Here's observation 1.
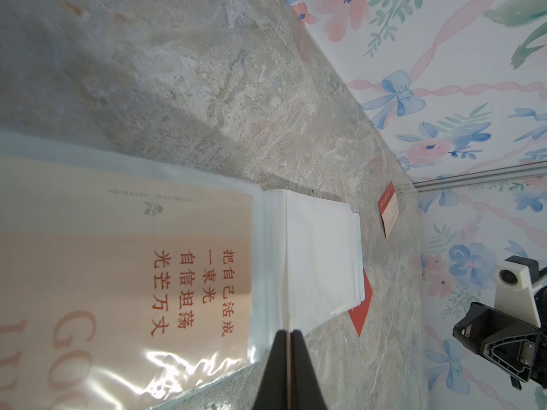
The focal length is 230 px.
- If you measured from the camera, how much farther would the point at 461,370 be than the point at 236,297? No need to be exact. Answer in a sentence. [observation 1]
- Along the optical axis, the point at 461,370 is offset behind the point at 236,297 by 19 inches.
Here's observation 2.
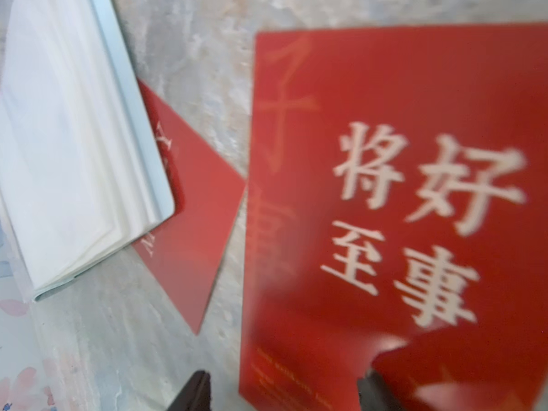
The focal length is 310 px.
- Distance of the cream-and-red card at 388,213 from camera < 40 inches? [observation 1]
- Yep.
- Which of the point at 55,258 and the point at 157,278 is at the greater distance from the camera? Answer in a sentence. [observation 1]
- As for the point at 55,258 and the point at 157,278, the farther away is the point at 157,278.
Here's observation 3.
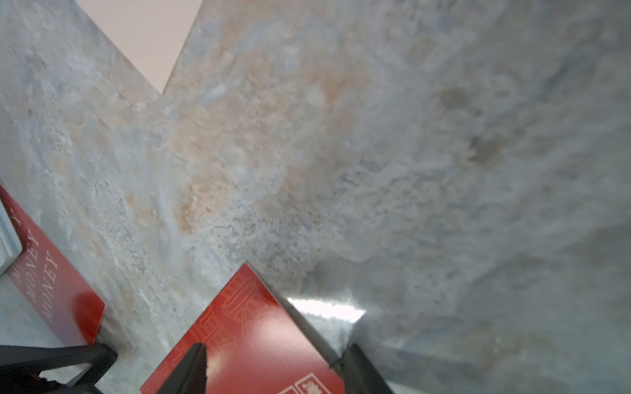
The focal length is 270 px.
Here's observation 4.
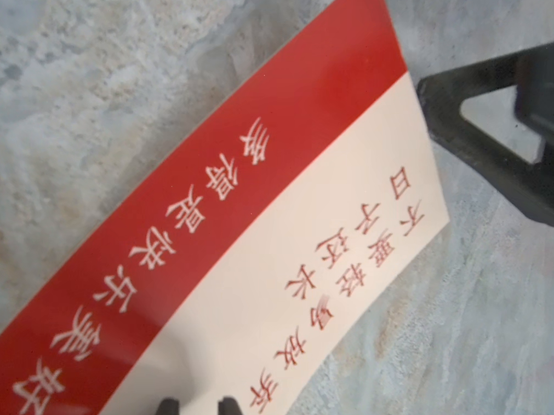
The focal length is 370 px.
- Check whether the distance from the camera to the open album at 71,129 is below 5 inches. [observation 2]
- Nope.
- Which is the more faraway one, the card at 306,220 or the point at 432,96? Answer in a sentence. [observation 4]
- Ranking the card at 306,220 and the point at 432,96 by depth, the farther comes out as the point at 432,96.
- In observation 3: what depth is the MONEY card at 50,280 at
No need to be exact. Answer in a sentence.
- The estimated depth of the MONEY card at 50,280 from the camera is 7 inches.
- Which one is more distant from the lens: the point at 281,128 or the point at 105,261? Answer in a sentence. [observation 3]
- For the point at 281,128 versus the point at 105,261, the deeper object is the point at 105,261.
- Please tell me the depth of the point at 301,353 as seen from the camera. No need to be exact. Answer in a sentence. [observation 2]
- The point at 301,353 has a depth from the camera of 5 inches.
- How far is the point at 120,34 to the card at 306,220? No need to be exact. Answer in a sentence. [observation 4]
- The point at 120,34 and the card at 306,220 are 3 inches apart.
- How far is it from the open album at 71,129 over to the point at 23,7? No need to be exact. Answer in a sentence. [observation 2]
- A straight line from the open album at 71,129 to the point at 23,7 would be 3 inches long.
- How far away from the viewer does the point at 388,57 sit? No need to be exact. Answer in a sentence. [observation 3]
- The z-distance from the camera to the point at 388,57 is 3 inches.
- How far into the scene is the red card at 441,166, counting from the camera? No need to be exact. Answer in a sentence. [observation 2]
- In camera coordinates, the red card at 441,166 has a depth of 3 inches.
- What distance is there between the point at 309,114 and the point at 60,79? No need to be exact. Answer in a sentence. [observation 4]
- Measured in 3D, the distance from the point at 309,114 to the point at 60,79 is 3 inches.
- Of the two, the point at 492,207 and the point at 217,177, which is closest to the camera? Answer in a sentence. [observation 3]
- Of the point at 492,207 and the point at 217,177, the shallower in depth is the point at 492,207.
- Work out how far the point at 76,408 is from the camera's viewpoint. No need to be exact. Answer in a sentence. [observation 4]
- Along the camera's viewing axis, the point at 76,408 is 3 inches out.
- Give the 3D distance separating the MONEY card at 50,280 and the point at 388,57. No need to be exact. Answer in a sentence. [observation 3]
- The 3D distance between the MONEY card at 50,280 and the point at 388,57 comes to 10 inches.
